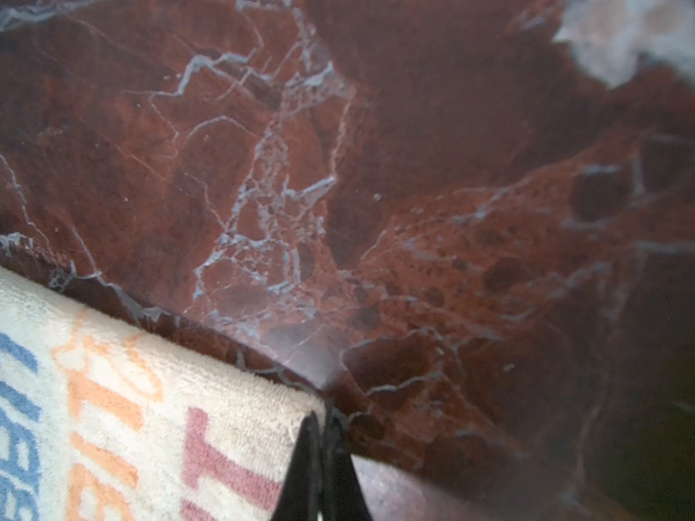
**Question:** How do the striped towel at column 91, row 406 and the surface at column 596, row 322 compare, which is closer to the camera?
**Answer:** The surface at column 596, row 322.

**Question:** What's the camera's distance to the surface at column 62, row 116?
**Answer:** Roughly 4.3 in.

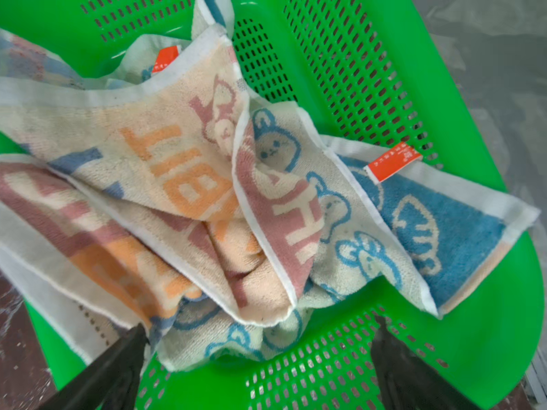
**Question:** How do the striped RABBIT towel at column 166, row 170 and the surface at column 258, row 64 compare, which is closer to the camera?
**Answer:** The striped RABBIT towel at column 166, row 170.

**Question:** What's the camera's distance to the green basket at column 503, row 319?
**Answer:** Roughly 6.0 in.

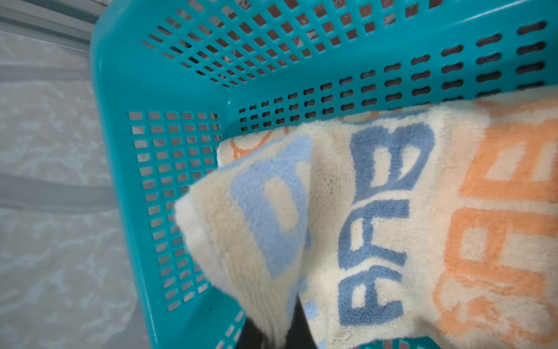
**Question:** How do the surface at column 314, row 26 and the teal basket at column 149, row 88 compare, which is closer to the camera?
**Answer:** The surface at column 314, row 26.

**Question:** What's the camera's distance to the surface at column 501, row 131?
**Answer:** Roughly 3.2 in.

